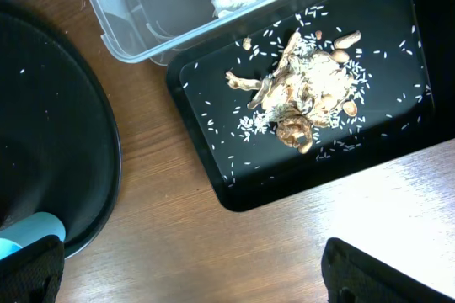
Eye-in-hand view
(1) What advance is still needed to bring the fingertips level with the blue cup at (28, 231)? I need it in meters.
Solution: about 0.183 meters
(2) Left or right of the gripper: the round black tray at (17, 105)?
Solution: left
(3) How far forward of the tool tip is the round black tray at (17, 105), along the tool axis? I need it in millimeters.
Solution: about 262 millimeters
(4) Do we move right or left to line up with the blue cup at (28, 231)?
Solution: left
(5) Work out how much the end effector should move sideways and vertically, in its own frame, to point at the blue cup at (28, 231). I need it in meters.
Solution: left: 0.197 meters, down: 0.151 meters
